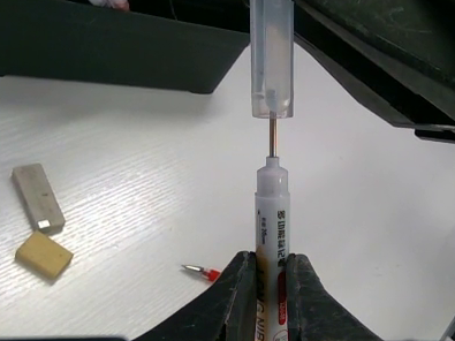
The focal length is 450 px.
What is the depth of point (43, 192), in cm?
34.2
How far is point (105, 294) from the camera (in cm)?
34.6
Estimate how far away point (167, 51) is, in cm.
40.2
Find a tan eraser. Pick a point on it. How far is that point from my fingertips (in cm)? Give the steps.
Where the fingertips would meet: at (272, 262), depth ~ 14.9 cm
Tan eraser: at (45, 257), depth ~ 32.4 cm
Ahead = object depth - fingertip depth = 32.4 - 14.9 = 17.5 cm
Right of the fingertips ~ -17.1 cm
Down from the fingertips ~ 1.6 cm
Straight-line distance = sqrt(ahead**2 + right**2 + down**2) = sqrt(17.5**2 + (-17.1)**2 + 1.6**2) = 24.5 cm
